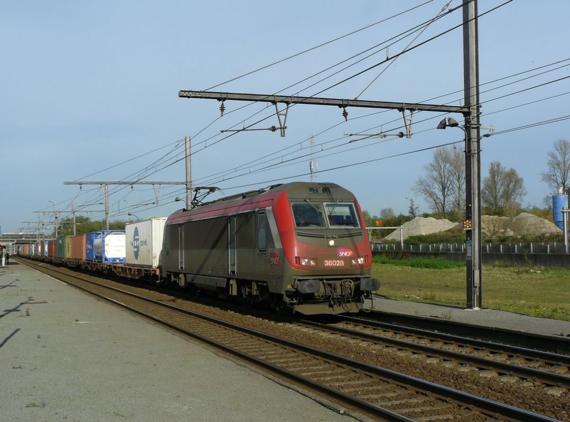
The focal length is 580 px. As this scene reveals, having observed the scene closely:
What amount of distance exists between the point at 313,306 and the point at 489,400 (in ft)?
25.4

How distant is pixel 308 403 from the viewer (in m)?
7.25

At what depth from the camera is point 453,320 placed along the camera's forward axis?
1392cm

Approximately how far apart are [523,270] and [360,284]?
104 feet

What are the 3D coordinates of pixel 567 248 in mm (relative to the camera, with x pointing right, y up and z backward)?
(21812, -2875, -44875)

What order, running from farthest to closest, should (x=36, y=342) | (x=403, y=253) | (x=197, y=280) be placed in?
(x=403, y=253), (x=197, y=280), (x=36, y=342)

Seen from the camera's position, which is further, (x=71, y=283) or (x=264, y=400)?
(x=71, y=283)

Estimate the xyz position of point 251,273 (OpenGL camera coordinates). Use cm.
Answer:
(-90, -170, -1588)

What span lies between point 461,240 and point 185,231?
165ft

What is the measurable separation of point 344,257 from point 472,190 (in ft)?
14.4

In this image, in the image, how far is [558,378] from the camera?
8094 mm

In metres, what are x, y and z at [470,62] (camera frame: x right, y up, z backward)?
(5.16, 4.14, -16.19)

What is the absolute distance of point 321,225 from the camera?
14.8 meters

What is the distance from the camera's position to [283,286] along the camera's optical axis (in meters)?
14.1

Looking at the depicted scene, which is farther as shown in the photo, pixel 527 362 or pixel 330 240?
pixel 330 240

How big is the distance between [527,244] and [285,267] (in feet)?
150

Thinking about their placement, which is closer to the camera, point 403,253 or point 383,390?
point 383,390

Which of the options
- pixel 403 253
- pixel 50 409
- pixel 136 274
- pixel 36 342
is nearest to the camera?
pixel 50 409

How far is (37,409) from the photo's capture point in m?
6.97

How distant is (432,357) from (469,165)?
7402 mm

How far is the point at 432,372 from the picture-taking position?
8992mm

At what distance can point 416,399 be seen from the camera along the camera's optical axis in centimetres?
741

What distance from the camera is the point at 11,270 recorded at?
50.4m
